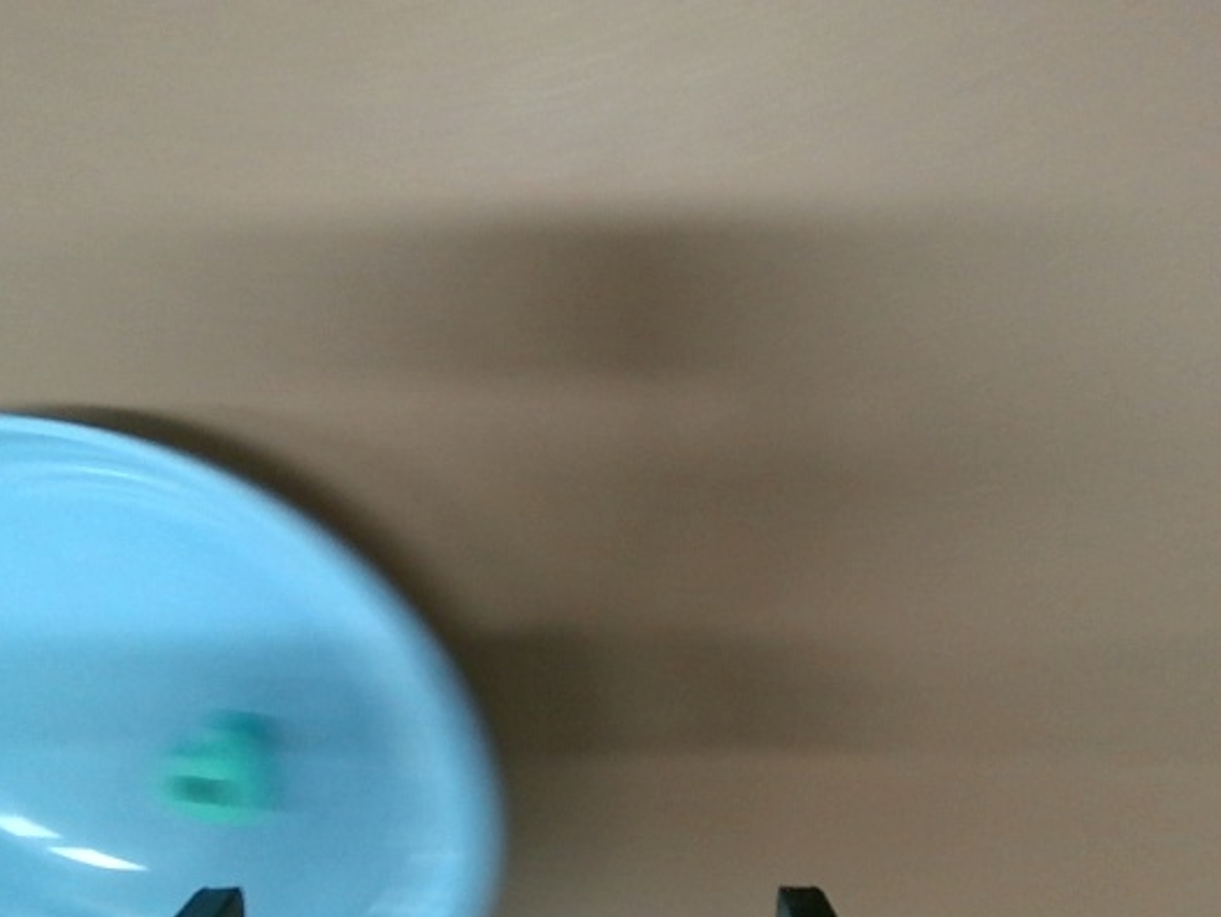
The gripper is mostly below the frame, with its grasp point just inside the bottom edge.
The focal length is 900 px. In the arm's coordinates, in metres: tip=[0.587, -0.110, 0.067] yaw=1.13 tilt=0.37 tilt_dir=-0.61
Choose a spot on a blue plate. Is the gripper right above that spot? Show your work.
Blue plate: at (117, 686)
Going straight down, the gripper lands at: (549, 677)
Offset right in the image ~ -0.114 m
Offset up in the image ~ -0.001 m
Image right, in the arm's axes = (cos(yaw), sin(yaw)) = (cos(1.13), sin(1.13)) = (0.427, 0.904)
Image up, in the arm's axes = (-sin(yaw), cos(yaw)) = (-0.904, 0.427)
Move = offset right * image right + offset up * image up = -0.114 * (0.427, 0.904) + (-0.001) * (-0.904, 0.427) = (-0.048, -0.103) m
Goal = tip + move = (0.587, -0.110) + (-0.048, -0.103) = (0.539, -0.213) m
Distance to move = sqrt((-0.048)**2 + (-0.103)**2) = 0.114 m
Lined up (within 0.02 m)? 0.114 >= 0.02, so no
